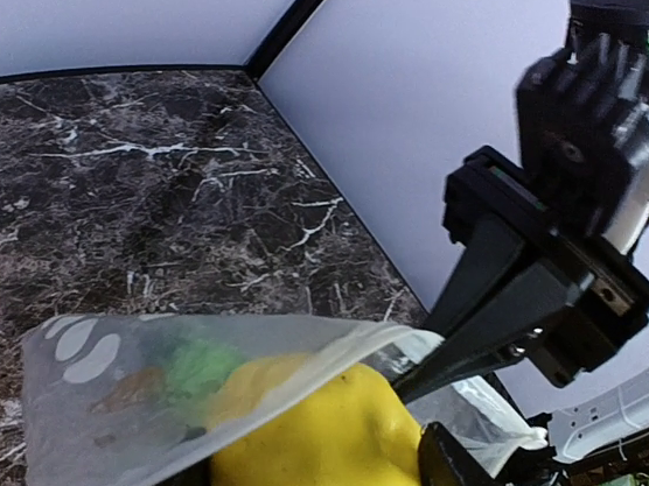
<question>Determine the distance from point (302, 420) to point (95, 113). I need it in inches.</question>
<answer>17.9</answer>
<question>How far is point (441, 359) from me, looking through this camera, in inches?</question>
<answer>5.1</answer>
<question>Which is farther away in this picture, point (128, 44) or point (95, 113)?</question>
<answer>point (128, 44)</answer>
